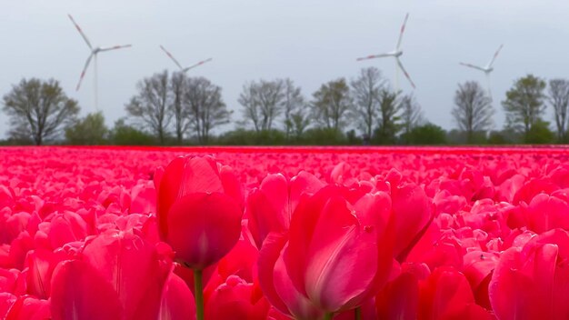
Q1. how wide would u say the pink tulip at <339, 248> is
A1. It measures about 6 centimeters.

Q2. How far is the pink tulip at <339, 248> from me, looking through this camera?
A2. Approximately 54 centimeters.

